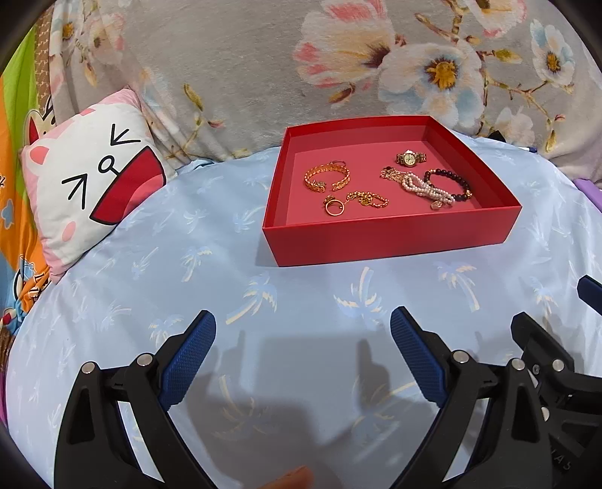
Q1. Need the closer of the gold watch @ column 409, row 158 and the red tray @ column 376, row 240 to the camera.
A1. The gold watch @ column 409, row 158 and the red tray @ column 376, row 240 differ in depth, and the closer of them is the red tray.

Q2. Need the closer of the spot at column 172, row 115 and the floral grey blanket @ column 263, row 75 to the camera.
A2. The spot at column 172, row 115 and the floral grey blanket @ column 263, row 75 differ in depth, and the closer of them is the floral grey blanket @ column 263, row 75.

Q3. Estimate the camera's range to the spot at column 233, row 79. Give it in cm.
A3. Looking through the camera, the spot at column 233, row 79 is about 34.0 cm away.

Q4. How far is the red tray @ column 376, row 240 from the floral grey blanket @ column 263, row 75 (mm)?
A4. A straight line from the red tray @ column 376, row 240 to the floral grey blanket @ column 263, row 75 would be 363 mm long.

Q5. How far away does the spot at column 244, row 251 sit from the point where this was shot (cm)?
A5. From the lens, the spot at column 244, row 251 is about 23.2 cm away.

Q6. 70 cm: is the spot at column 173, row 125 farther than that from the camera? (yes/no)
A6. No.

